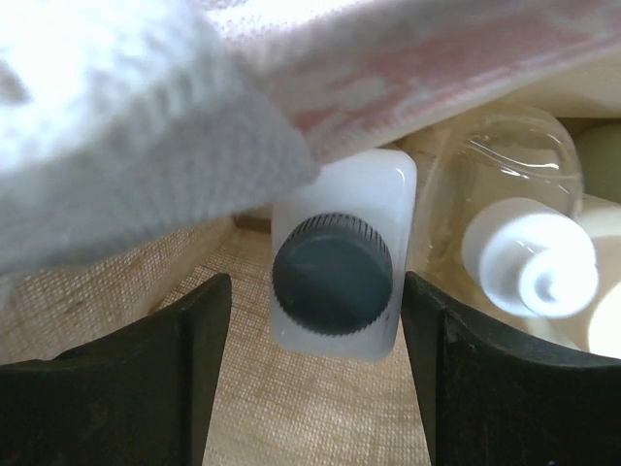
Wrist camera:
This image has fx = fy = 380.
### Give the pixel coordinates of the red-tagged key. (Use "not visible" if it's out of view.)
not visible

### What's the z-distance of pixel (360, 155) from the camera (m)? Answer in a sentence.
From where the picture was taken, pixel (360, 155) is about 0.114 meters away.

### i need the depth for the white-capped bottle
(Unit: m) Answer in a sentence. (Use "not visible" if it's out of view.)
The white-capped bottle appears at a camera distance of 0.094 meters.

### Give me the depth of the squarish bottle. (Unit: m) Answer in a sentence. (Use "not visible" if it's out of view.)
Seen from the camera, the squarish bottle lies at a depth of 0.116 meters.

